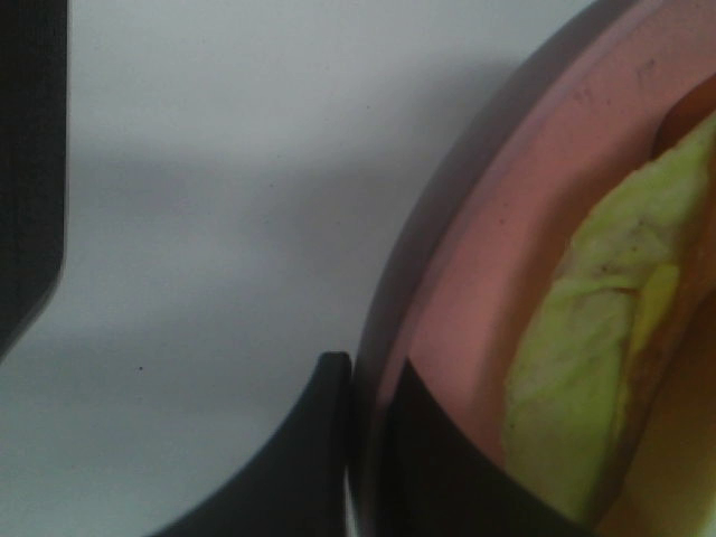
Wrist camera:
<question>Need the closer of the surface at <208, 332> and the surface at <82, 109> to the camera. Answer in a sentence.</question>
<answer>For the surface at <208, 332> versus the surface at <82, 109>, closer to the camera is the surface at <82, 109>.</answer>
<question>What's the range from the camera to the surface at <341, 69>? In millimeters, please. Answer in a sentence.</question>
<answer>Looking through the camera, the surface at <341, 69> is about 219 millimeters away.</answer>
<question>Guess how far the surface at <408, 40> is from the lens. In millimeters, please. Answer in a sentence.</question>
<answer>Seen from the camera, the surface at <408, 40> lies at a depth of 225 millimeters.</answer>
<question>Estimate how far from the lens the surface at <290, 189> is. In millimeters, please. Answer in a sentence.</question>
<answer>The distance from the camera to the surface at <290, 189> is 227 millimeters.</answer>
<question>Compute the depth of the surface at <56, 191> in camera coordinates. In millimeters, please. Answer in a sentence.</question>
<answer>The surface at <56, 191> has a depth from the camera of 198 millimeters.</answer>
